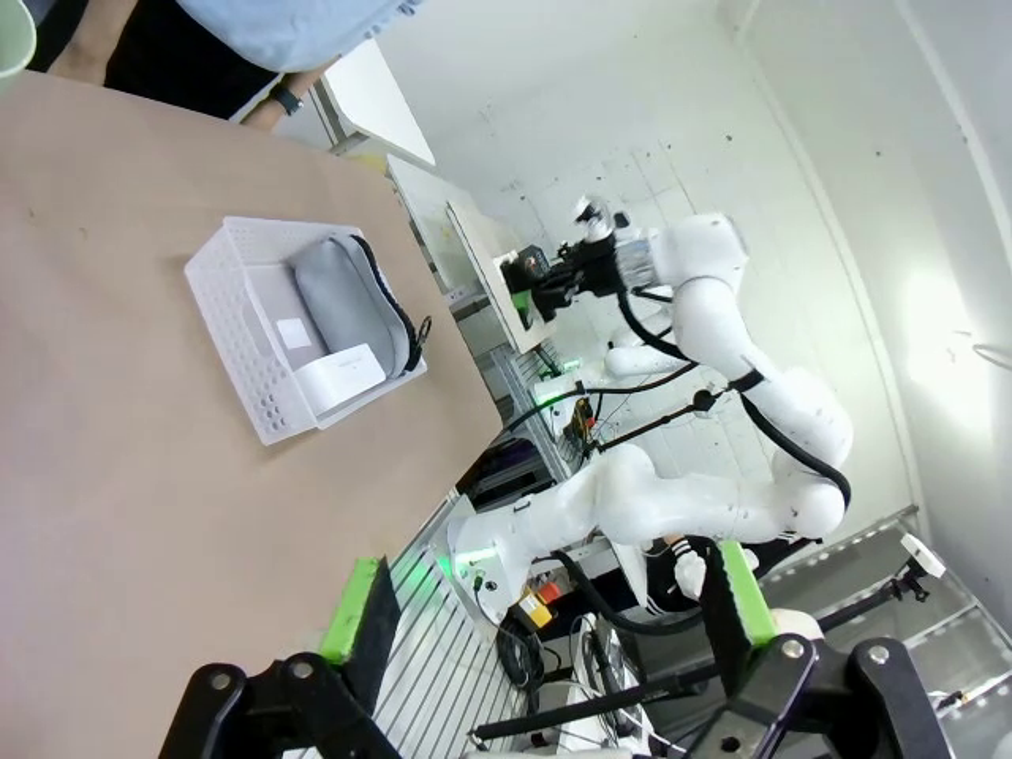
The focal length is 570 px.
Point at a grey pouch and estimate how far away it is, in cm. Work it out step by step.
Position in the image: (353, 307)
Opposite edges: (322, 337), (387, 283)
Apparent span = sqrt((387 - 322)**2 + (337 - 283)**2) = 85 px
Real span ~ 10.2 cm
Depth = focal length * real span / apparent span = 570 * 10.2 / 85 = 68.4 cm
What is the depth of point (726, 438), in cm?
331.7
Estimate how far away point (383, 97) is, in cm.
134.9
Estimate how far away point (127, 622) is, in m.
0.299
